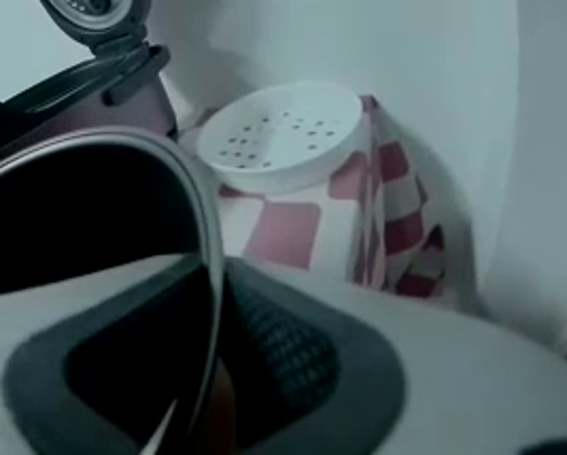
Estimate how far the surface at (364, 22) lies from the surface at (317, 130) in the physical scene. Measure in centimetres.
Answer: A string stretched from the surface at (317, 130) to the surface at (364, 22) would measure 17.5 centimetres.
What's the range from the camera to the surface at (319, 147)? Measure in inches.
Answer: The depth of the surface at (319, 147) is 16.4 inches.
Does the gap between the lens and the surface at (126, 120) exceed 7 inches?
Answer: yep
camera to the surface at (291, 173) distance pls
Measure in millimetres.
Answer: The surface at (291, 173) is at a depth of 355 millimetres.
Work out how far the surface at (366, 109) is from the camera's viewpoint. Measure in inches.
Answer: The range from the camera to the surface at (366, 109) is 18.9 inches.
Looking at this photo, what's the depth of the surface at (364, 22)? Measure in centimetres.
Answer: The distance between the lens and the surface at (364, 22) is 39.9 centimetres.
